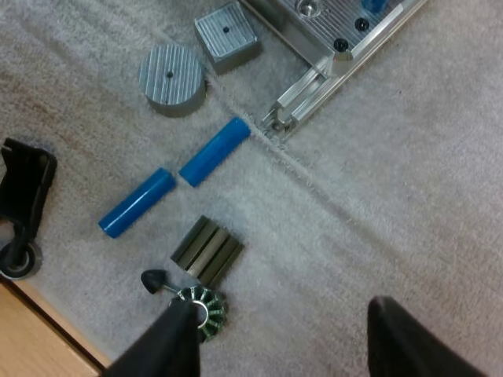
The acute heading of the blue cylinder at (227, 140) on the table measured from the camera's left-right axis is 46°.
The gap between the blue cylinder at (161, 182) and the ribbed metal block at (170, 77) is 4.3 centimetres.
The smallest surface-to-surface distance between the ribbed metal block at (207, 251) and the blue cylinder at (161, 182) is 3.9 centimetres.
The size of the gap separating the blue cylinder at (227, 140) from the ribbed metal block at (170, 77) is 2.7 centimetres.
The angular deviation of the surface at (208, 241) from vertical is 83°.
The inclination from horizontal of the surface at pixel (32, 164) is 7°.
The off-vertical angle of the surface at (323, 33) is 88°.
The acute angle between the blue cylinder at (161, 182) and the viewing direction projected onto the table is 45°.
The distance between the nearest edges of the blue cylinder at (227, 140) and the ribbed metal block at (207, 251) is 3.1 centimetres.
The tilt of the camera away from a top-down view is 10°.
